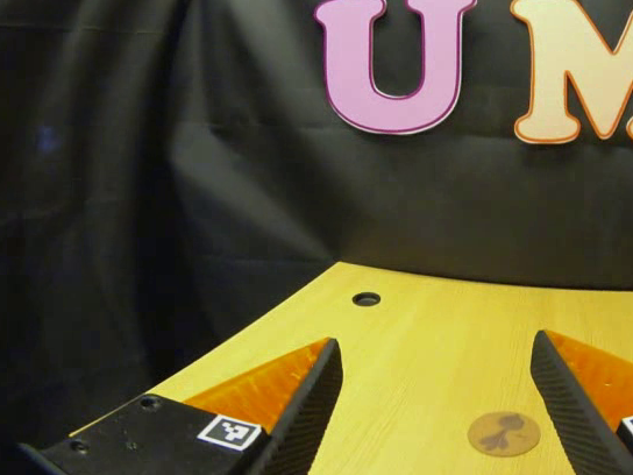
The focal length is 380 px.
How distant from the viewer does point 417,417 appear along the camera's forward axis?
1.285ft

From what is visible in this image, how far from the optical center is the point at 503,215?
0.600 metres

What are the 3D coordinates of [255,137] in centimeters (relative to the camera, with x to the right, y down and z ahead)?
(-13.8, -22.9, 76.0)

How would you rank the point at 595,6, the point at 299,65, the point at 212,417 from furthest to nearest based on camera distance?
the point at 299,65
the point at 595,6
the point at 212,417

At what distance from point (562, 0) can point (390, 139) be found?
0.420 meters

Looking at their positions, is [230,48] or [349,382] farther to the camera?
[230,48]

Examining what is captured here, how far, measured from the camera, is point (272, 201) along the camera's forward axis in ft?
2.642

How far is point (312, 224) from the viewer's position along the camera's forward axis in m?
0.803

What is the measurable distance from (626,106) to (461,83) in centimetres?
29.3

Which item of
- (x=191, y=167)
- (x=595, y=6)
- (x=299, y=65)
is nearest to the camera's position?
(x=595, y=6)

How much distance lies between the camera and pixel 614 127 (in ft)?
1.417

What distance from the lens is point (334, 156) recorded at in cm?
70.0

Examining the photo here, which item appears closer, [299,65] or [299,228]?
[299,65]

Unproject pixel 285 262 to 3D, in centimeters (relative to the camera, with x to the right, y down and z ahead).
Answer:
(-7.1, 6.5, 84.2)

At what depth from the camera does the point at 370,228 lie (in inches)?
29.23

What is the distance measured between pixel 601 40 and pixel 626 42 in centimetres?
4.8

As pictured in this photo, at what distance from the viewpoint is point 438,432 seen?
0.361 meters

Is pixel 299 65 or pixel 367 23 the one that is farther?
pixel 299 65

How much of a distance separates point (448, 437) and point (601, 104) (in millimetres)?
603

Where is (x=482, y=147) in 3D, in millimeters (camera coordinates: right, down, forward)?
(274, -170, 558)

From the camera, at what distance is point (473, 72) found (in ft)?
1.671

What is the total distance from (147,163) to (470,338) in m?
0.744

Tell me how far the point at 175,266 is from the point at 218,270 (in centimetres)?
11.3
